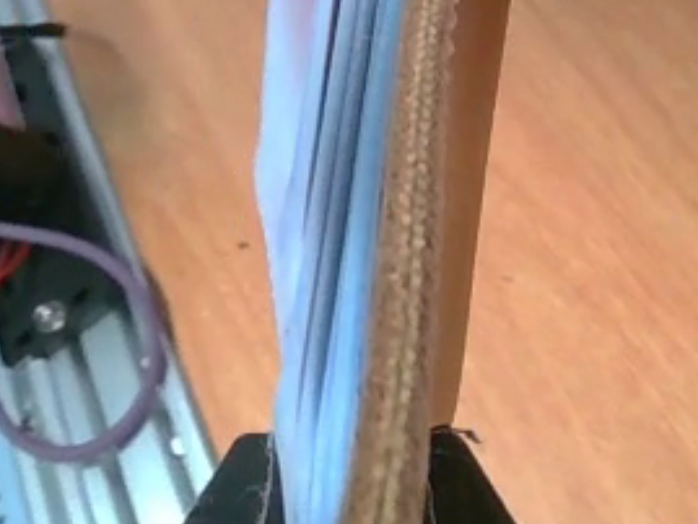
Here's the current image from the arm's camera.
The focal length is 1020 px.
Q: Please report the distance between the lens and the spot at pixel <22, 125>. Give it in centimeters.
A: 55.3 cm
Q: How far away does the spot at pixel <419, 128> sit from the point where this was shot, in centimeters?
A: 7.2 cm
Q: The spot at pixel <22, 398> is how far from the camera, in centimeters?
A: 48.8 cm
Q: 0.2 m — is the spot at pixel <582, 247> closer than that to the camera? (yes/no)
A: no
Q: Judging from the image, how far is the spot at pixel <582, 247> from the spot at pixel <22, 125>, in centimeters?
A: 32.2 cm
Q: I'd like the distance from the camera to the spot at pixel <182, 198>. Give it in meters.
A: 0.490 m
